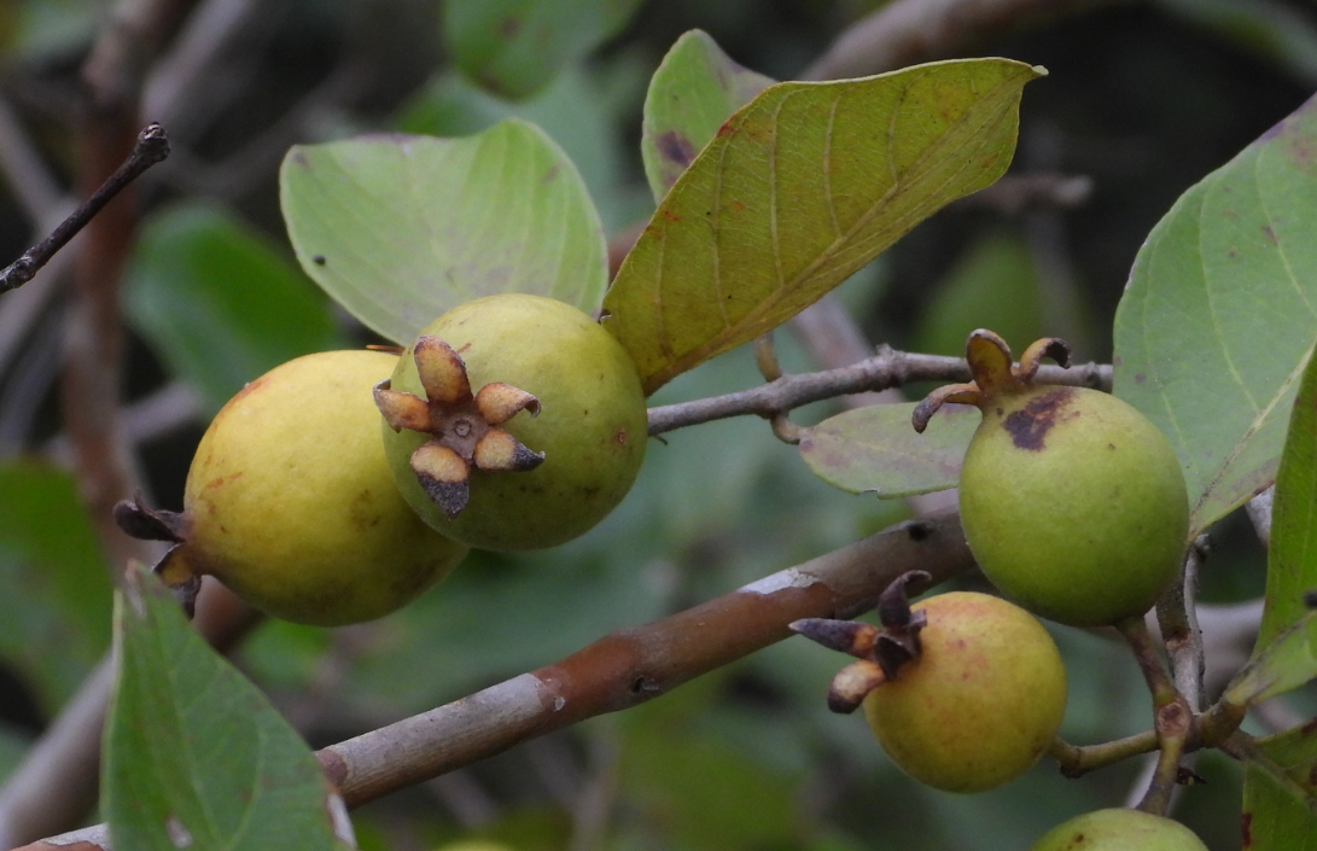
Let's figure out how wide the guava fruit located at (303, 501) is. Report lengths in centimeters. Around 3.6 centimeters.
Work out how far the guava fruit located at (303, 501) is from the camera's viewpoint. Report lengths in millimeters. Around 280 millimeters.
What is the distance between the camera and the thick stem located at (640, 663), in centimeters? Around 27.9 centimeters.
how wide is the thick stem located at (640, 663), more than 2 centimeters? No.
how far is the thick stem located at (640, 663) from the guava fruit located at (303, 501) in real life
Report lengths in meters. Around 0.051 meters.
